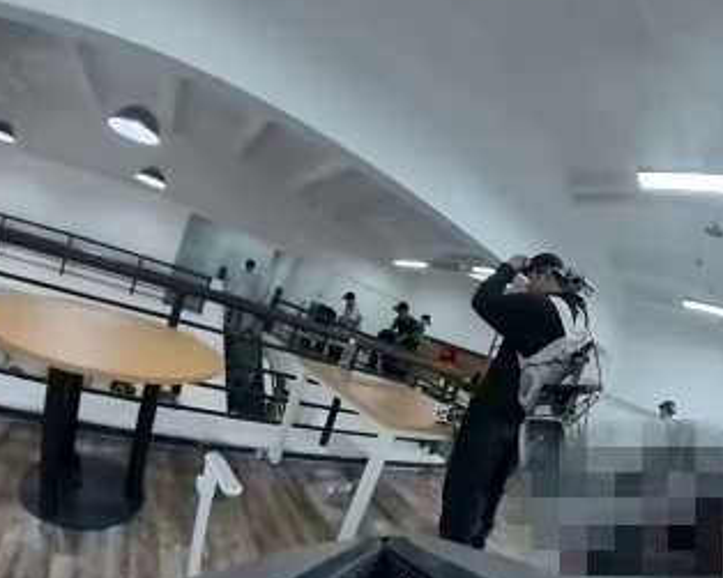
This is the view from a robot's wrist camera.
### Check which of the spot at (206,503) and the spot at (477,63) is farther from the camera.
The spot at (477,63), by depth.

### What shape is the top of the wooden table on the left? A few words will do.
Round

### how far is the spot at (206,503) from the spot at (682,307) in real life
A rough figure will do.
That's roughly 23ft.

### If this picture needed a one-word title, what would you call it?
Indoors

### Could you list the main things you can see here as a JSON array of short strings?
["person wearing a backpack-like device", "tables", "black railing", "hanging lamps", "ceiling lights", "wood-look floor", "people in the background"]

